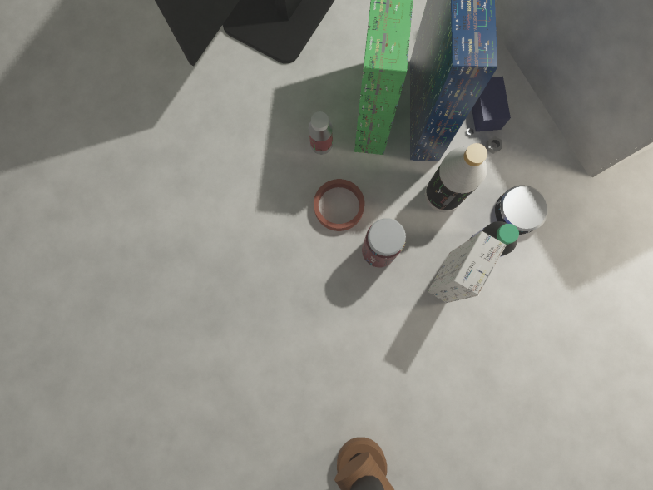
Input: what depth is the box at [467, 269] at
(Unit: cm) Just the number.
Output: 62.4
Input: How far is the bottle at [457, 177] located from the box at [467, 269]? (Unit: cm) Just the number.
Output: 14.7
Input: Find the depth of point [292, 326]. (Unit: cm) Just the number.
Output: 79.4
Input: i need the depth for the bottle at [457, 177]
(Unit: cm) Just the number.
Output: 67.9
Input: What's the distance from my viewpoint to point [485, 230]? (Unit: cm) Just the number.
Output: 72.7
Input: From where the camera stands, is point [459, 72] or point [564, 39] closer?
Output: point [459, 72]
